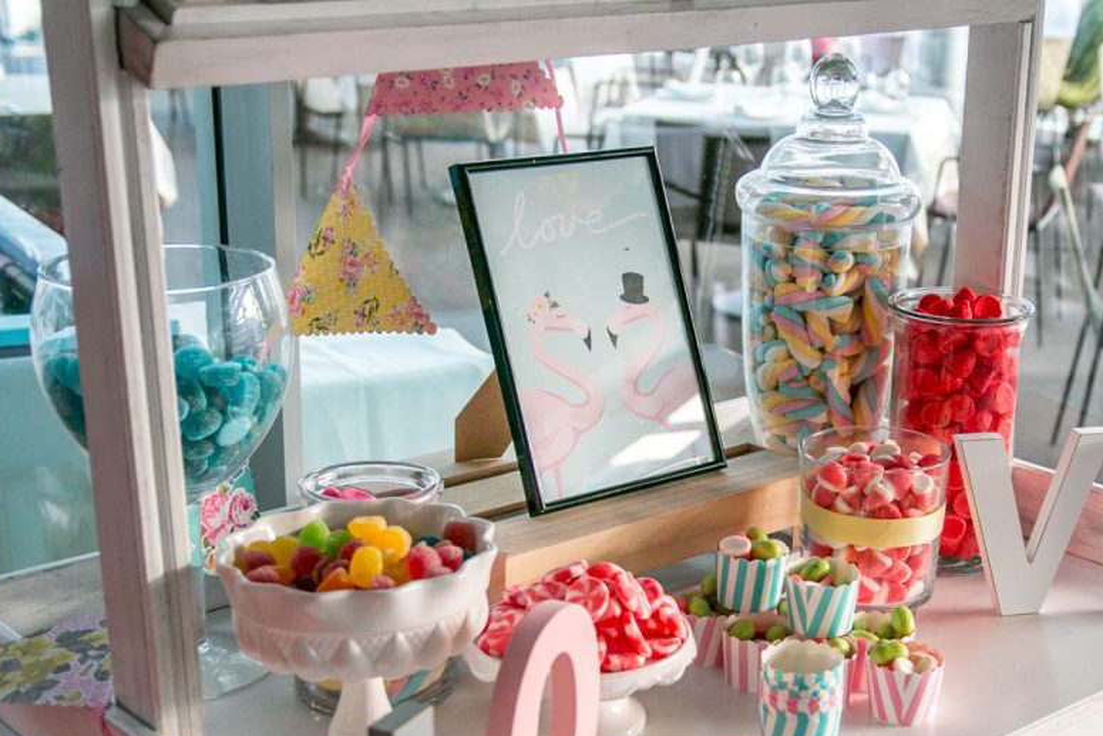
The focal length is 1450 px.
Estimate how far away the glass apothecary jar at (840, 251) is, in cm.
123.7
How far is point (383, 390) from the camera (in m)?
1.763
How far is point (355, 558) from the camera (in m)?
0.793
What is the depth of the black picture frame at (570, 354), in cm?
106.5
